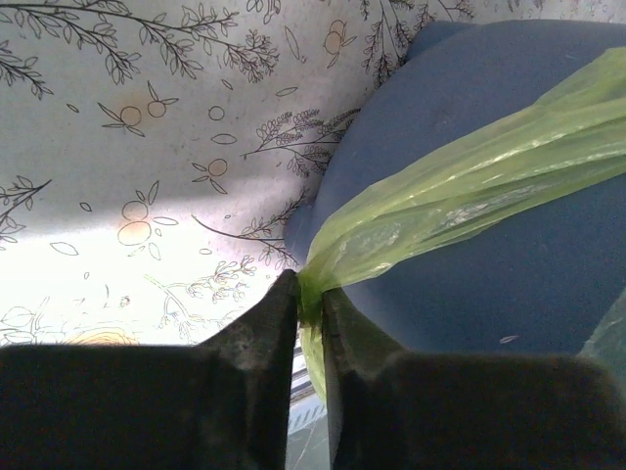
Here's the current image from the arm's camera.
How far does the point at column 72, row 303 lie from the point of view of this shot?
around 0.150 m
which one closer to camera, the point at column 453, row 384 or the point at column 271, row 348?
the point at column 453, row 384
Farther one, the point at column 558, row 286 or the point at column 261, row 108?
the point at column 261, row 108
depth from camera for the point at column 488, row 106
around 0.130 m
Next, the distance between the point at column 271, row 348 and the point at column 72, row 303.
around 0.113 m
